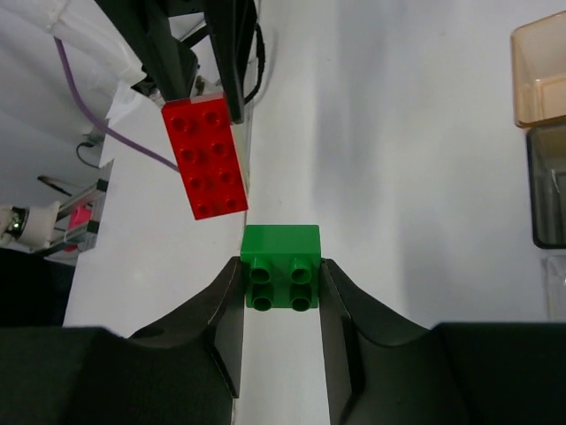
What's the straight distance from pixel (x=325, y=220) over to pixel (x=45, y=165), in mm? -> About 1586 mm apart.
Seen from the camera, which is farther off, pixel (x=266, y=328) or pixel (x=45, y=165)? -> It would be pixel (x=45, y=165).
Distance from camera: which is greater, pixel (x=361, y=140) or pixel (x=458, y=288)? -> The farther one is pixel (x=361, y=140).
If I'm looking through this camera, how far away is pixel (x=248, y=349), in mm? -> It's 416 mm away.
